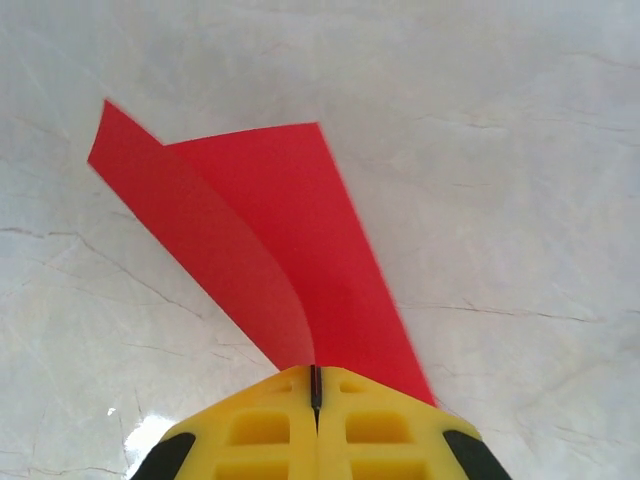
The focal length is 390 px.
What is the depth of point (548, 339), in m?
0.172
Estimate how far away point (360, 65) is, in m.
0.168
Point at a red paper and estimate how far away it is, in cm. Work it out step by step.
Pixel: (250, 207)
Edge pixels: (217, 301), (342, 185)
Size in the image = √((342 − 217)² + (301 − 185)²) = 171 px
Actual size ≈ 7.0 cm
Distance = focal length × actual size ÷ size in the image = 390 × 7.0 ÷ 171 = 16.0 cm
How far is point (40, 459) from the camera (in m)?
0.149
